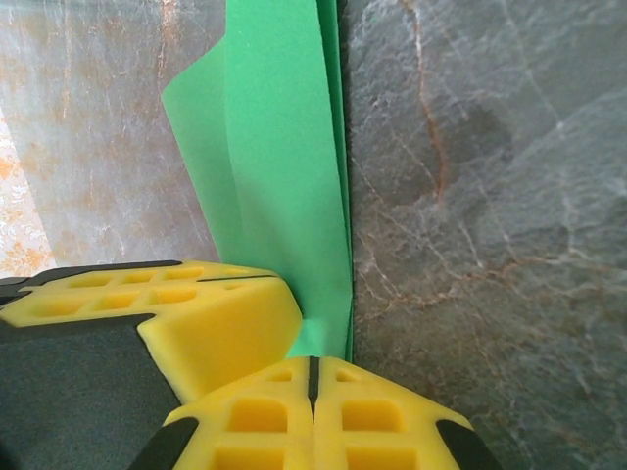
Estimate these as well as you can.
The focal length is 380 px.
Give me the range from the camera to the spot at pixel (344, 376). In inches, please.

The spot at pixel (344, 376) appears at a camera distance of 3.2 inches.

How much farther than the spot at pixel (310, 407) is the spot at pixel (332, 288) from the camera? In inches, please.

The front-to-back separation from the spot at pixel (310, 407) back to the spot at pixel (332, 288) is 0.9 inches.

How far from the camera would you say the spot at pixel (134, 153) is? In inches, please.

From the lens, the spot at pixel (134, 153) is about 6.7 inches away.

